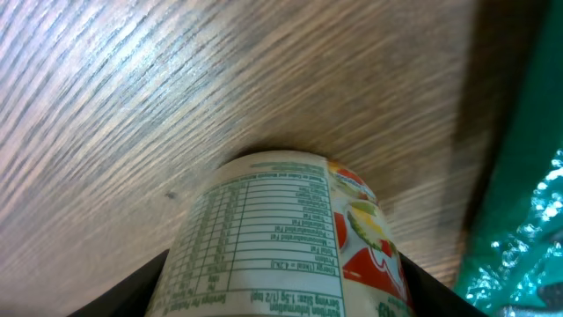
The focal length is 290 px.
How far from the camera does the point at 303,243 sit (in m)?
0.062

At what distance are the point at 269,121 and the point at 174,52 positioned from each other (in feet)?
0.104

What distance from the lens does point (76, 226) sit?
13.0 centimetres

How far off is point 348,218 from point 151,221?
0.088 meters

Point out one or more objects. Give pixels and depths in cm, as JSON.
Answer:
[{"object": "green pouch", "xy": [519, 220], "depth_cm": 8.1}, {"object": "tub", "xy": [281, 233], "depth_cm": 6.4}]

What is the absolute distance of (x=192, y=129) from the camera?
90 mm

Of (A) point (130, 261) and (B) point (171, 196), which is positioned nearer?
(B) point (171, 196)

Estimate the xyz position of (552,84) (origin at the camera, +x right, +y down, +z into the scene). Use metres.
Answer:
(0.060, -0.016, 0.062)

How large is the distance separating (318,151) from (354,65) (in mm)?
28

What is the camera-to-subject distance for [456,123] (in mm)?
77

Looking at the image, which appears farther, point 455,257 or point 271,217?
point 455,257

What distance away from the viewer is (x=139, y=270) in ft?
0.245

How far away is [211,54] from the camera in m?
0.074

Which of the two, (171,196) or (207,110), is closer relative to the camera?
(207,110)

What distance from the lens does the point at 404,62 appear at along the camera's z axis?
2.75 inches

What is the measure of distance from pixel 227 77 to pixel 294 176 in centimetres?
3.3

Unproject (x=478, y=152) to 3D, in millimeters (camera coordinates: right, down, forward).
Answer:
(58, -1, 82)

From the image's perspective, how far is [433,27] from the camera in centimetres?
6.4
